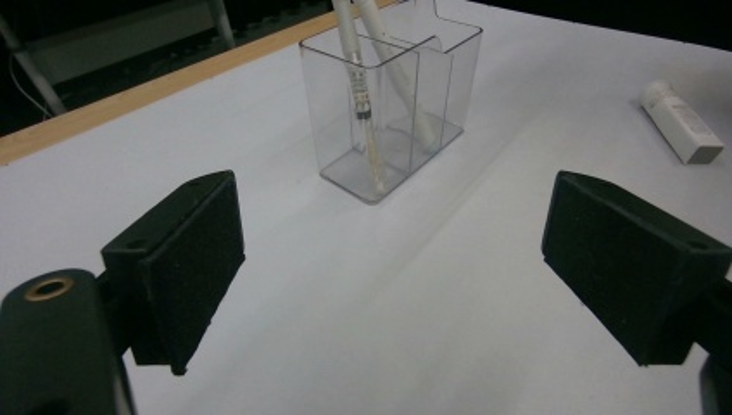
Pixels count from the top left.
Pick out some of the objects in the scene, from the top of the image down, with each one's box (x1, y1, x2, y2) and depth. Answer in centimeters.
- clear plastic pen holder: [300, 0, 482, 204], 22.1 cm
- white pen: [331, 0, 385, 194], 24.0 cm
- white pen: [354, 0, 440, 152], 27.0 cm
- white plastic bottle: [642, 80, 723, 164], 29.4 cm

